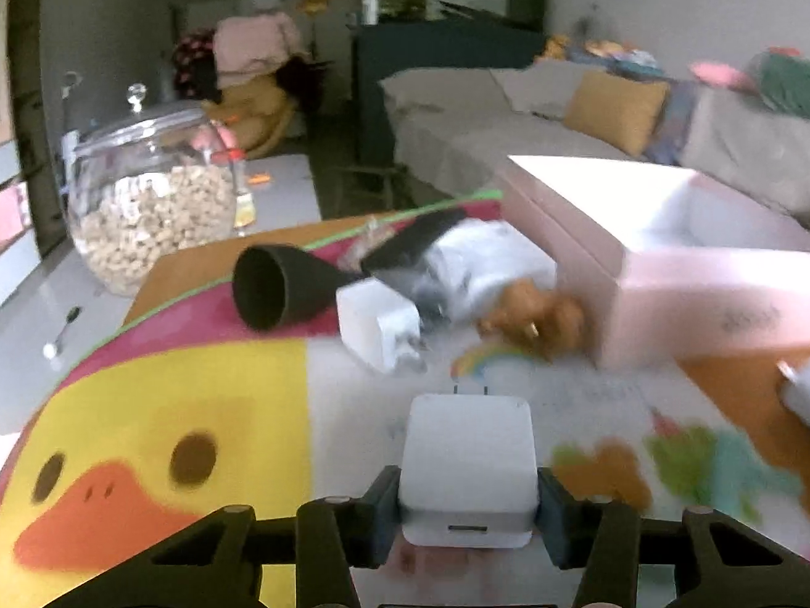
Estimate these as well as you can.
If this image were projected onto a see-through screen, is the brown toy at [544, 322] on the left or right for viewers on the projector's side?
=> Right.
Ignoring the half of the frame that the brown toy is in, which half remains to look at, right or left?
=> Left.
